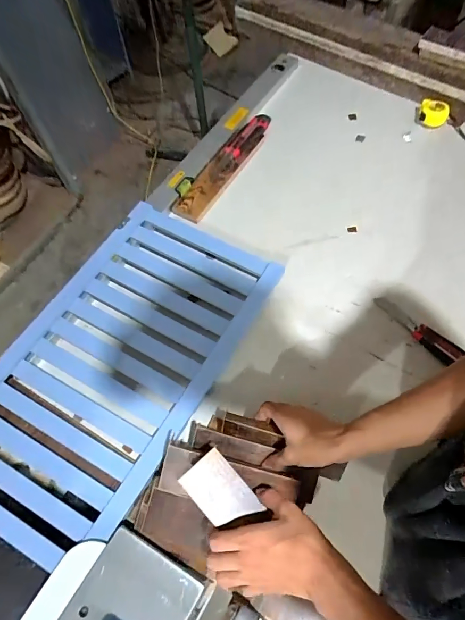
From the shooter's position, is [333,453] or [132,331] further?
[132,331]

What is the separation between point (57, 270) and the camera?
6.255 ft

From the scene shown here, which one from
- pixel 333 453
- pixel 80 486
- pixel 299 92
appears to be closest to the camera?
pixel 333 453

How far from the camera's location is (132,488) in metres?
0.548

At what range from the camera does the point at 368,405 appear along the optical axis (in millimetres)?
635

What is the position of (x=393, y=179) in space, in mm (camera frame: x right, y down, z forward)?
(358, -282, 881)

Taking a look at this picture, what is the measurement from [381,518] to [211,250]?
0.547m

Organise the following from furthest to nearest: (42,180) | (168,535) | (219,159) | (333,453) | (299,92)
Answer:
(42,180) → (299,92) → (219,159) → (168,535) → (333,453)

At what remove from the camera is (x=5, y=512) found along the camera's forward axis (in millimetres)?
535

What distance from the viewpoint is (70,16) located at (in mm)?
1705

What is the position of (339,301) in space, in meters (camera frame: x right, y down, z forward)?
(0.199, -0.012, 0.719)

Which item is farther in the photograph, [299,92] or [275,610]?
[299,92]

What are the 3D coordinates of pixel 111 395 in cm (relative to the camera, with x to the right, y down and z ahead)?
(-20.0, 14.5, 64.1)

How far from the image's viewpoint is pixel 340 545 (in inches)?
21.06

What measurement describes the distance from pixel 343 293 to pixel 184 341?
0.309 metres

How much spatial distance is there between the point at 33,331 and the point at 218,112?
6.545ft

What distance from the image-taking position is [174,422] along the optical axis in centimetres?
60.2

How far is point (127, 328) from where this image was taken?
69.8cm

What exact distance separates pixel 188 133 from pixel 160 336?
1830 mm

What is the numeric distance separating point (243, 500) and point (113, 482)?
0.701 feet

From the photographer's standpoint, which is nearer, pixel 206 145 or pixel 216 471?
pixel 216 471

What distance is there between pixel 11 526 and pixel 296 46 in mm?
1247

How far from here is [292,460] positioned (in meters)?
0.477
